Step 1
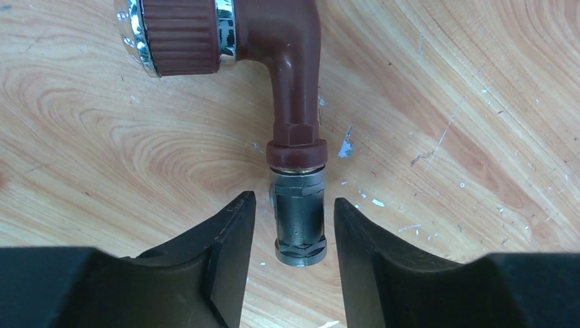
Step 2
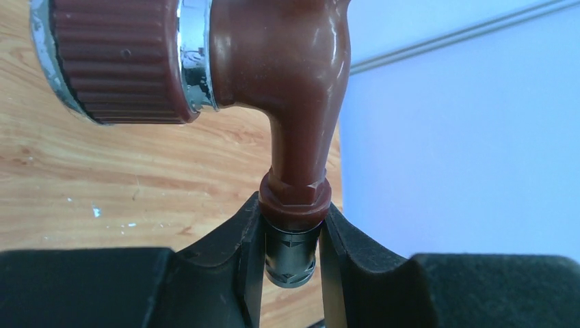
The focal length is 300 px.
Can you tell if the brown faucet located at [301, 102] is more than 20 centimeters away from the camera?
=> no
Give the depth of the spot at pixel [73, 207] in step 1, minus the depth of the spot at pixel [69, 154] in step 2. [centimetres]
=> -15.5 centimeters
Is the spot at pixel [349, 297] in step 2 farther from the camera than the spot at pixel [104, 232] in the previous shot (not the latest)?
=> no
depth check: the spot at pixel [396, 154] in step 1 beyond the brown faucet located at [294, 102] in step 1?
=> yes
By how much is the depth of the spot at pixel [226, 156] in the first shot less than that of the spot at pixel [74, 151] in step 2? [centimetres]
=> 15.7 centimeters
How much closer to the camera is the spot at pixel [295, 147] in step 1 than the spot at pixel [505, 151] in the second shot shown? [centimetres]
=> 57.9 centimeters
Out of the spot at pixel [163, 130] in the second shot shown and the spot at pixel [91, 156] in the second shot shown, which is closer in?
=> the spot at pixel [91, 156] in the second shot shown
